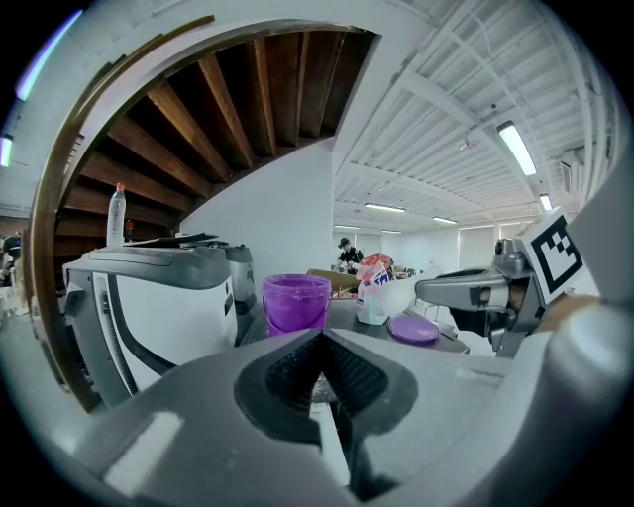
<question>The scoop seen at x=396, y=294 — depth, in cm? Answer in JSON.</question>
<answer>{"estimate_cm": 19.0}</answer>
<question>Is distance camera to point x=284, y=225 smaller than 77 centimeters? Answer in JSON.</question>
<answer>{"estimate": false}</answer>
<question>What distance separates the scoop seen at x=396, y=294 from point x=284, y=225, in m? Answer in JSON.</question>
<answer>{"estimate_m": 1.446}</answer>
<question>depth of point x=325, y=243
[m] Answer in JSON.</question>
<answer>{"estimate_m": 1.643}</answer>
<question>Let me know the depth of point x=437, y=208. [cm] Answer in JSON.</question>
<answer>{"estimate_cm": 352.8}</answer>
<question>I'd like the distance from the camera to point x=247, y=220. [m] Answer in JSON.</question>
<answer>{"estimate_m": 1.422}</answer>
